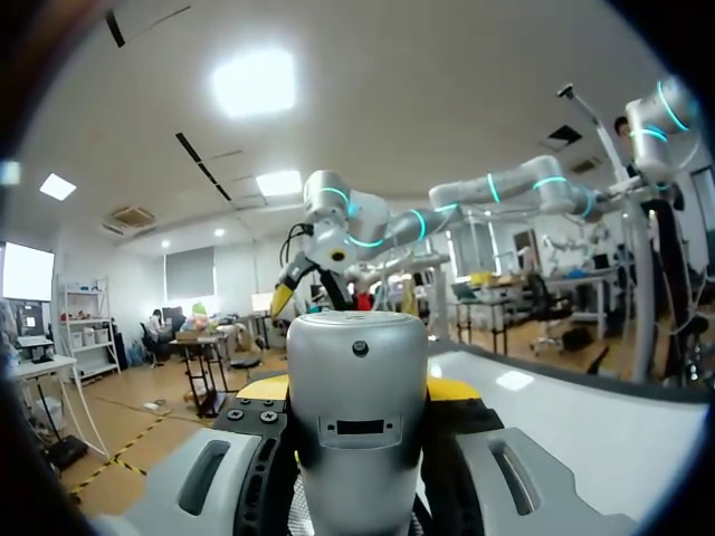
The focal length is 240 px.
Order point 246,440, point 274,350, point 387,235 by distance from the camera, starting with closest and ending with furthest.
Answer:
point 246,440 < point 387,235 < point 274,350

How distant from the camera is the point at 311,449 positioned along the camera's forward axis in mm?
67

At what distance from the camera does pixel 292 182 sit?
3.067 metres

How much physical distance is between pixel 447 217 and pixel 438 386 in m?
0.720

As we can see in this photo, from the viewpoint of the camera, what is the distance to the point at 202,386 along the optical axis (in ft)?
6.424

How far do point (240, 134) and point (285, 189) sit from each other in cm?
138.7

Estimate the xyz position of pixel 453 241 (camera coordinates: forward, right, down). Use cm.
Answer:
(494.1, 198.4, -76.2)

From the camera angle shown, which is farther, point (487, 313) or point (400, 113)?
point (487, 313)

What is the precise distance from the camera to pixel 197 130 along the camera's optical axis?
1.497m

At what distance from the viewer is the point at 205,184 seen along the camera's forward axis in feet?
8.160

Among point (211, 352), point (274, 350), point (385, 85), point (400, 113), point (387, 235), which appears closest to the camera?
point (387, 235)

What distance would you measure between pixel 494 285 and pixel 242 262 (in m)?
4.921

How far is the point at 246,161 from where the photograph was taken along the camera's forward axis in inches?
91.06

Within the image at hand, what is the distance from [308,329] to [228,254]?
16.422 feet

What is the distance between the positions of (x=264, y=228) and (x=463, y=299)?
3.813 m

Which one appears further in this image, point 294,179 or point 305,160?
point 294,179

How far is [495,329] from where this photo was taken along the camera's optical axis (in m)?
1.929

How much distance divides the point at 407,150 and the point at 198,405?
364.5 cm

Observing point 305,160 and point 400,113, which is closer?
point 400,113

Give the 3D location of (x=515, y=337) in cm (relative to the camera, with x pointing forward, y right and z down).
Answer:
(283.9, 220.6, 89.3)

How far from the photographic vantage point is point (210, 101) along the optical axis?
123.4 centimetres

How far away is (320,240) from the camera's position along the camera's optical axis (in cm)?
39.5

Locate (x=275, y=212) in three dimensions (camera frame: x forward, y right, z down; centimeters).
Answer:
(385.3, -153.7, -111.4)
